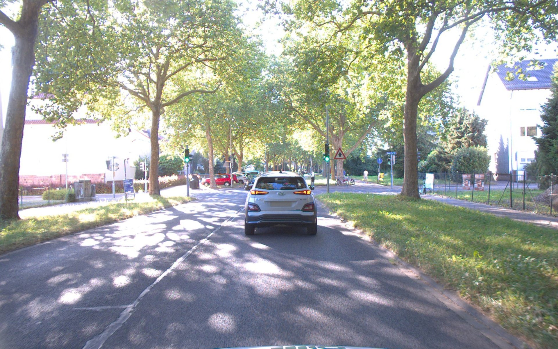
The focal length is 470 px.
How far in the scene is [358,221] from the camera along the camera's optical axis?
13.3m

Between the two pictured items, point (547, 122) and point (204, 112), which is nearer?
point (547, 122)

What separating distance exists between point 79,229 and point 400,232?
28.6ft

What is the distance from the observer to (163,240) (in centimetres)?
1125

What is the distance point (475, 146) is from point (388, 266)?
163 ft

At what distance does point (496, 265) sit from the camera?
6628 mm

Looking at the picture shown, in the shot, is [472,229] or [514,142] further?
[514,142]

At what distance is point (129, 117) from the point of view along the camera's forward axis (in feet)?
115

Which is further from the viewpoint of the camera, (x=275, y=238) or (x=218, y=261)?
(x=275, y=238)

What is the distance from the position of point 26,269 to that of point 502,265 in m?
7.42

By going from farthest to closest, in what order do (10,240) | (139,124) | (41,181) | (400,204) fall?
(41,181) > (139,124) > (400,204) > (10,240)

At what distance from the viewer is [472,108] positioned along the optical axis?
54201 mm

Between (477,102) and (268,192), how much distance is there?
6283 centimetres

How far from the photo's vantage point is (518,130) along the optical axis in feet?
179

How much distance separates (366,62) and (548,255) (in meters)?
9.66

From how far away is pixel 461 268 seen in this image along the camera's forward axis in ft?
20.2

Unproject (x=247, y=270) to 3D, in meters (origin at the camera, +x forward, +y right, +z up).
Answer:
(7.60, -0.58, -1.53)

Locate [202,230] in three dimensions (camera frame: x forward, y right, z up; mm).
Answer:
(13194, -2281, -1564)

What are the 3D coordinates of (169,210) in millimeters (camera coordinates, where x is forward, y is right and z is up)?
(21590, -5257, -1687)

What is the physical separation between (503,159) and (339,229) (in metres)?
50.6

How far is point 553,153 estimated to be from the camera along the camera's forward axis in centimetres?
2948

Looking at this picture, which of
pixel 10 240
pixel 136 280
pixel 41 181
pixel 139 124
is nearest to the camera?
pixel 136 280

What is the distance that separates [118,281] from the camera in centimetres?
693
